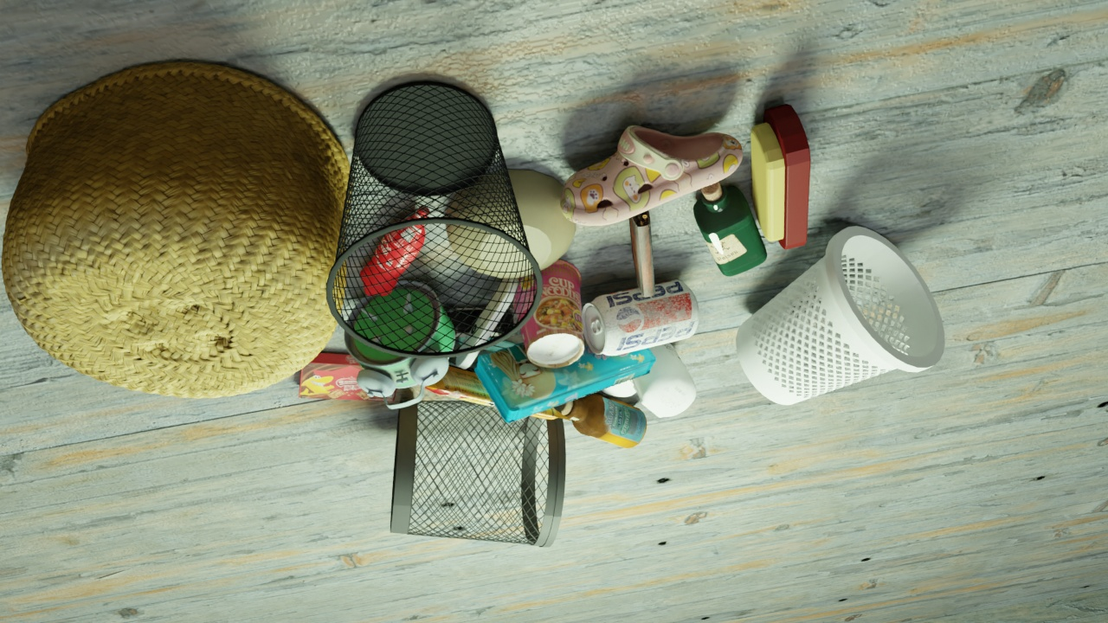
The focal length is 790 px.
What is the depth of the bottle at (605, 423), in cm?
122.9
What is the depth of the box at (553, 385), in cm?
102.1
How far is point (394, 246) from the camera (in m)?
0.883
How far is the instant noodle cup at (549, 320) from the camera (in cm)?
98.3
